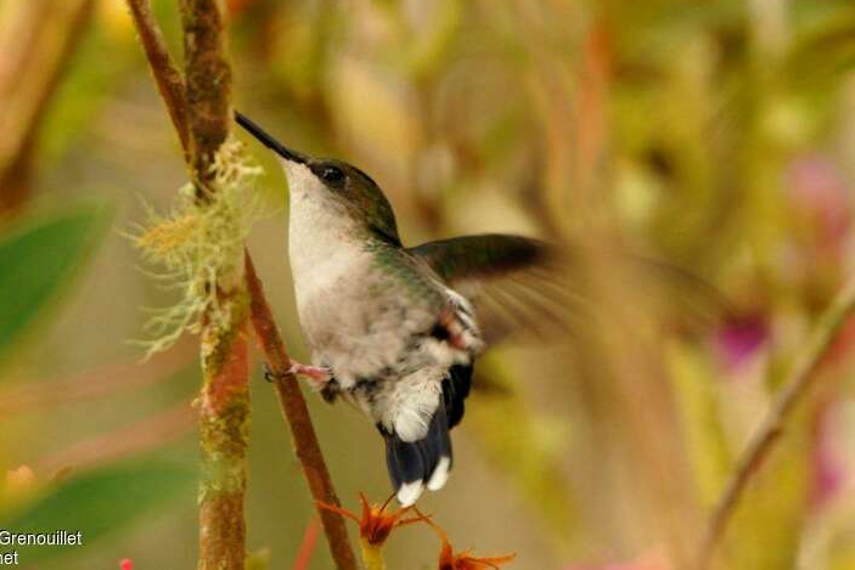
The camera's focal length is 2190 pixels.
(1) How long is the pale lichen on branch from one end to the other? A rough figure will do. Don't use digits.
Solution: four centimetres
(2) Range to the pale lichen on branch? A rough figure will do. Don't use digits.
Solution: forty-one centimetres
